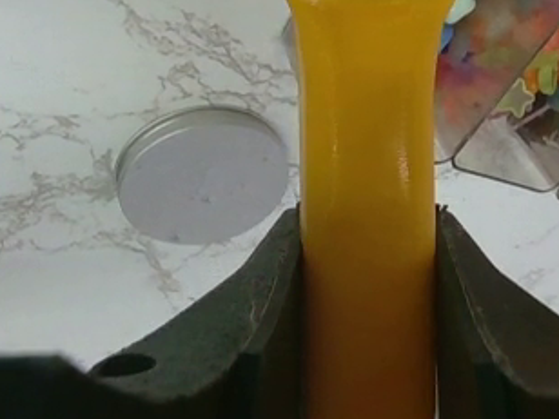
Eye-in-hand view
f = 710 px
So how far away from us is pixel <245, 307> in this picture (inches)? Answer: 3.7 in.
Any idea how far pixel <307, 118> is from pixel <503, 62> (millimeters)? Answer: 251 mm.
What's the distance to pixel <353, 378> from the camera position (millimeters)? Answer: 117 mm.
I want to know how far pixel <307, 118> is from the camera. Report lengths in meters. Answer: 0.117 m.
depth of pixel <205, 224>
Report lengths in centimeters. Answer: 38.7 cm.
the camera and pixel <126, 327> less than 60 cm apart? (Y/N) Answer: Y.
